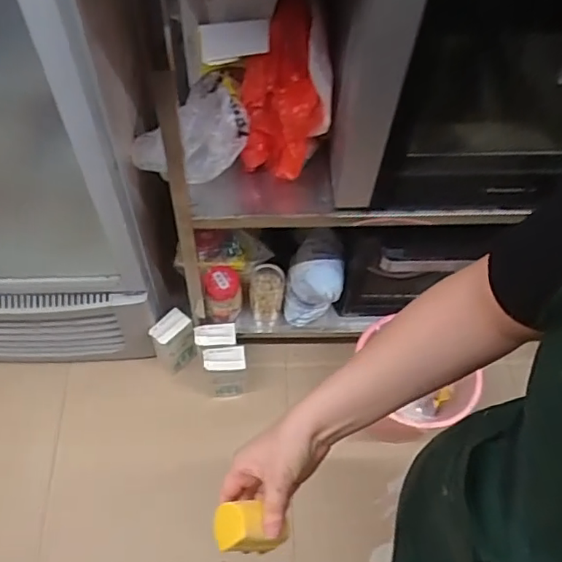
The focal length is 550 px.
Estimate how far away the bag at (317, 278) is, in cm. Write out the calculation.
Edge pixels: (317, 230), (306, 326)
True size ≈ 24.8 cm
Size in the image = √((317 - 306)² + (326 - 230)²) = 97 px
Distance = focal length · true size / size in the image = 550 · 24.8 / 97 = 140.6 cm
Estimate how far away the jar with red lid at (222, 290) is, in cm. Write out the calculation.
Edge pixels: (218, 264), (227, 323)
True size ≈ 15.1 cm
Size in the image = √((227 - 218)² + (323 - 264)²) = 60 px
Distance = focal length · true size / size in the image = 550 · 15.1 / 60 = 138.4 cm
